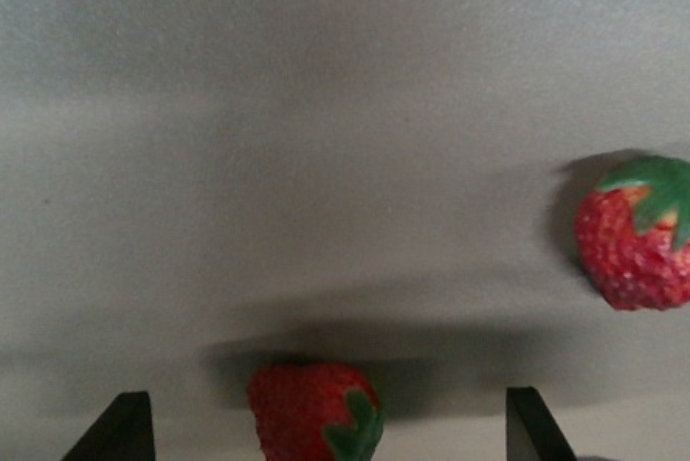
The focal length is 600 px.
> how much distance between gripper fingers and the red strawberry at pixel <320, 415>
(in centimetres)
~1.7 centimetres
